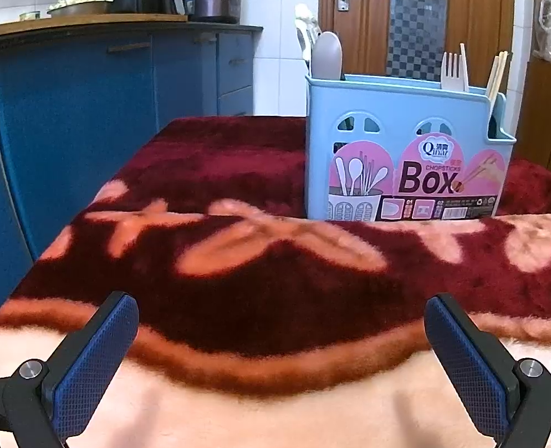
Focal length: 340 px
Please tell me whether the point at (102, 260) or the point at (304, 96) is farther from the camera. The point at (304, 96)
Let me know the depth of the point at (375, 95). 22.5 centimeters
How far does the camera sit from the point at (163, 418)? 12.5 centimeters
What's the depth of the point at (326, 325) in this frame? 17.5 centimeters
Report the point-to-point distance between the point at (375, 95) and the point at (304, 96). 134.3 centimeters
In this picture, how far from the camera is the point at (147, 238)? 24.2 centimeters
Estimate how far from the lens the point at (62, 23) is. 43.8 centimeters
